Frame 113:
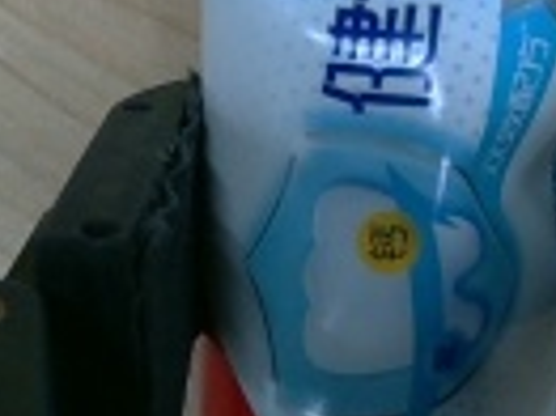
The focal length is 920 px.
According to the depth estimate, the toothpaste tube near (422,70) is 3 inches from the camera.
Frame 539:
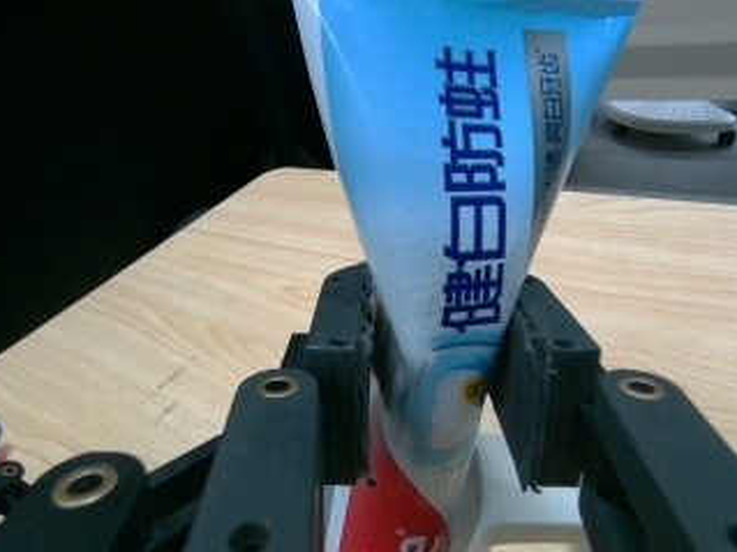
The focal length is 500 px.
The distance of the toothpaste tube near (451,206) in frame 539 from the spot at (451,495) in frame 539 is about 2 inches.
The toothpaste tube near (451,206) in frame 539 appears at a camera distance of 3 inches.
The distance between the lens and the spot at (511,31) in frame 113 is 3 inches.
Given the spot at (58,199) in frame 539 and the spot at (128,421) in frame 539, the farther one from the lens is the spot at (58,199) in frame 539.
